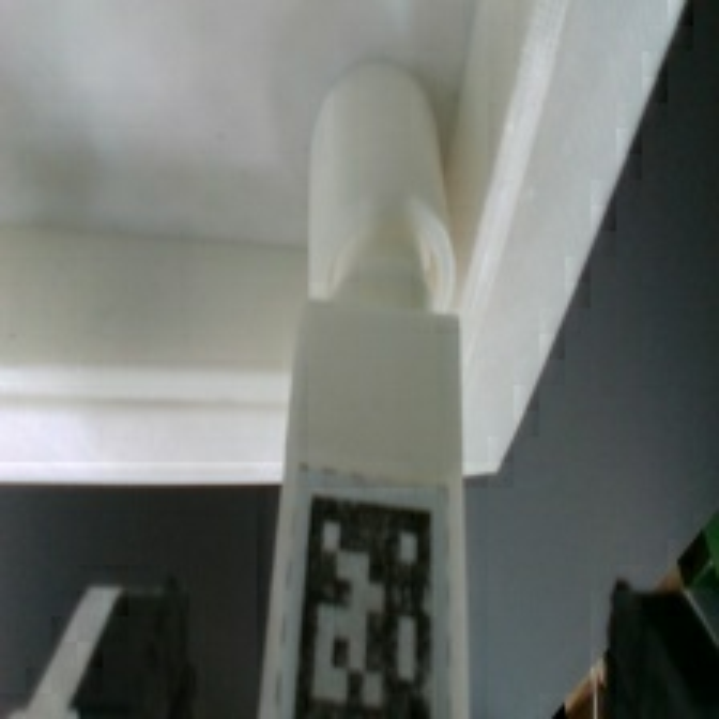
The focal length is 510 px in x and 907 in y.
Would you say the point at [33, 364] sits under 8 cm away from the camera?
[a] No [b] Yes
a

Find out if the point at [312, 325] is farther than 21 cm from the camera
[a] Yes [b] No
b

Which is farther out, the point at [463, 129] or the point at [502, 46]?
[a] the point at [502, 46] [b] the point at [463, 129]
b

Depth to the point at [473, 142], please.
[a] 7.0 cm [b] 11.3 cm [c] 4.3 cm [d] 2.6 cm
b

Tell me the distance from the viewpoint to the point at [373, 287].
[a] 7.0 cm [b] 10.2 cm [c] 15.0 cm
b

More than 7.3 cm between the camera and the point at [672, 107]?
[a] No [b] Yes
b

